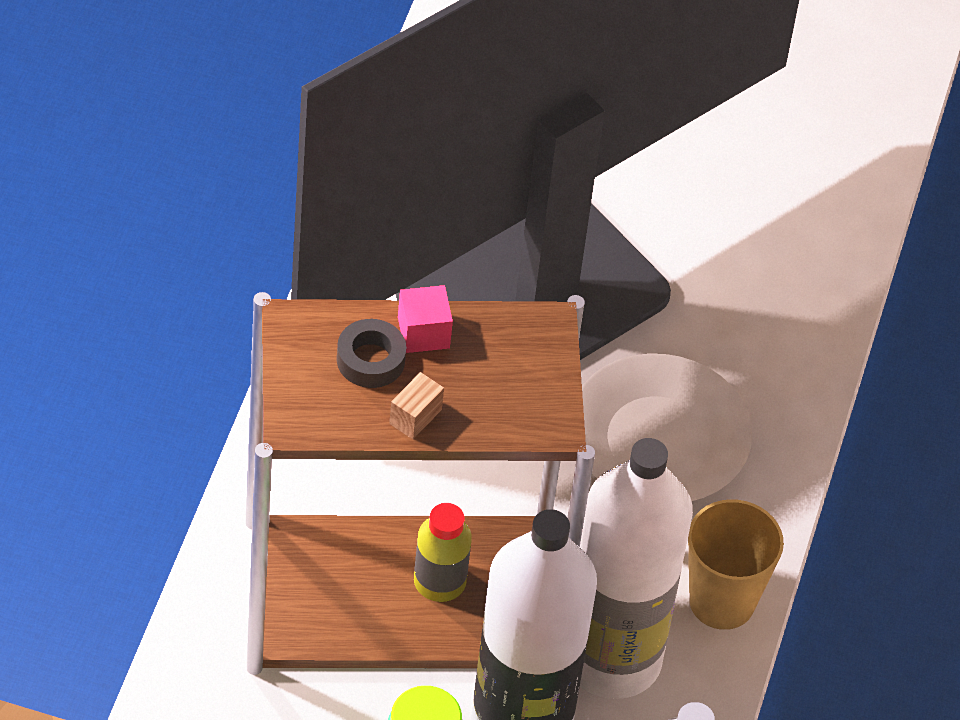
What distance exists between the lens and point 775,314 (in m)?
3.647

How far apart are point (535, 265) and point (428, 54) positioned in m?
0.386

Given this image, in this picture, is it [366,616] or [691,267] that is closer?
[366,616]

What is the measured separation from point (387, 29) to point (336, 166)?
1.523 metres

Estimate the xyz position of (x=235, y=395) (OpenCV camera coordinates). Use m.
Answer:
(-0.276, 0.040, 4.401)

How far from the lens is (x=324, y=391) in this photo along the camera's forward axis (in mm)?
3152

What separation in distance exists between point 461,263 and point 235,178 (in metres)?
0.987

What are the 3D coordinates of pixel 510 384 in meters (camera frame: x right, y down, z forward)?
(0.025, 0.020, 3.169)

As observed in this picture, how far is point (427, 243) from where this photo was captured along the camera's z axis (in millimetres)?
3429

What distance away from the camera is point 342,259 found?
335.0cm

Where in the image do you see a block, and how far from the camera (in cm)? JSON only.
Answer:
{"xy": [416, 405], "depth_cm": 311.2}

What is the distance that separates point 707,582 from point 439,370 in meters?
0.355

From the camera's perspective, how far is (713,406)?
356.6 cm

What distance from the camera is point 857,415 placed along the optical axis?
14.582 ft

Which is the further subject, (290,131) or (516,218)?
(290,131)

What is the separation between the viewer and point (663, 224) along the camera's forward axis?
12.143 feet

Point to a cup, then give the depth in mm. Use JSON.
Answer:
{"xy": [731, 561], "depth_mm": 3452}

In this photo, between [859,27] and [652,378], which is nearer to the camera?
[652,378]

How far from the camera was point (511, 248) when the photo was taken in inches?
144.05
